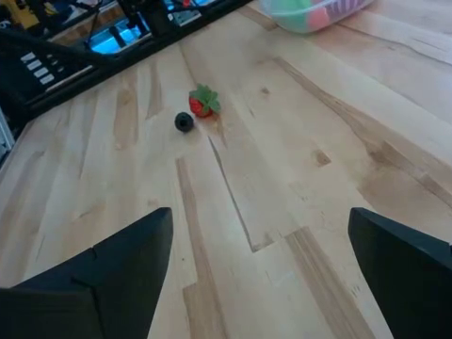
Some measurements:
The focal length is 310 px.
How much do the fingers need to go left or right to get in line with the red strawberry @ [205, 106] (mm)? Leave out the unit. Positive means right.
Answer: -54
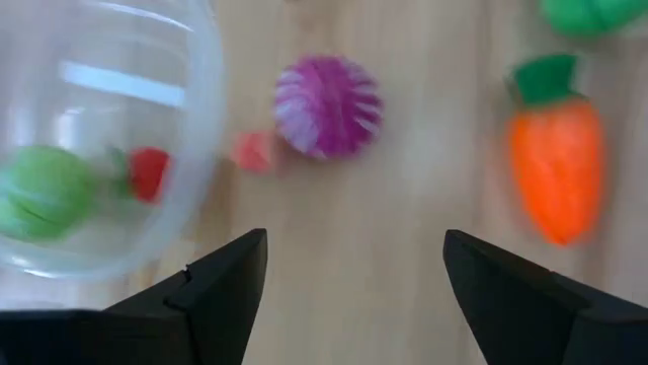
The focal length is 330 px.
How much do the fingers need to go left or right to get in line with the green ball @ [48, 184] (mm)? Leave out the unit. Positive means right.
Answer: -153
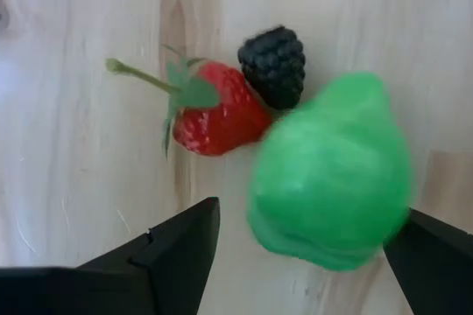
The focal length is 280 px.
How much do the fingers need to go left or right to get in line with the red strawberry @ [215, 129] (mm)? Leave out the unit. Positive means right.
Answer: -29
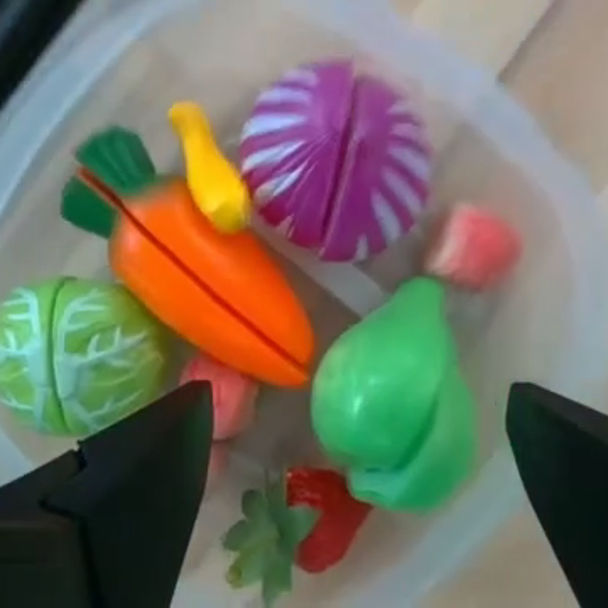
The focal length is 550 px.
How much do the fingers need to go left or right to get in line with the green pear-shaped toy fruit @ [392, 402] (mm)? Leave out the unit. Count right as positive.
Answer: 11
